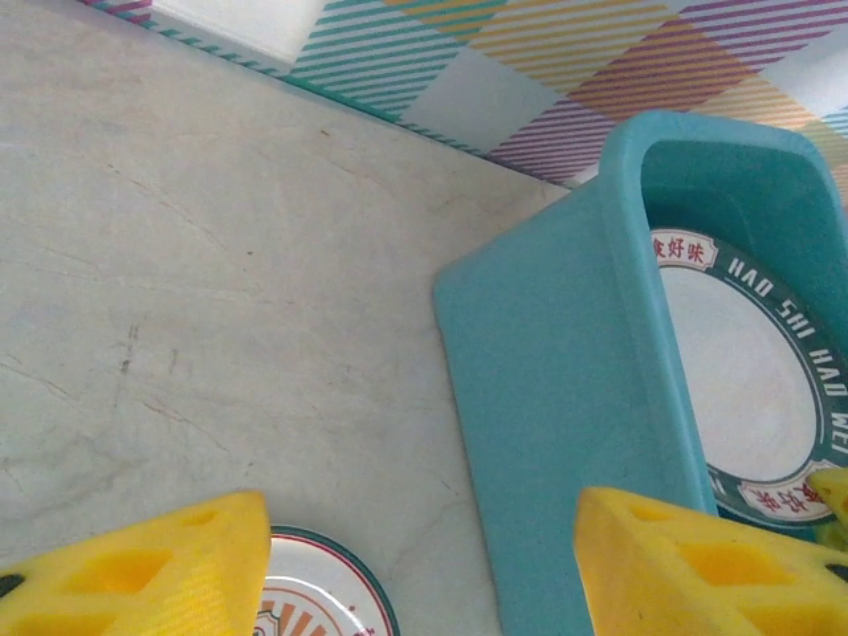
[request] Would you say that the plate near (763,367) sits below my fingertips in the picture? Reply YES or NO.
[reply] NO.
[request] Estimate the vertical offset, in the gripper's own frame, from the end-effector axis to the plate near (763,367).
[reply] Down 9.8 cm.
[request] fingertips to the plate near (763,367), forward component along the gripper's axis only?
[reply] 21.2 cm.
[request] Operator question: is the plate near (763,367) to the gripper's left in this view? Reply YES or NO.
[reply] NO.
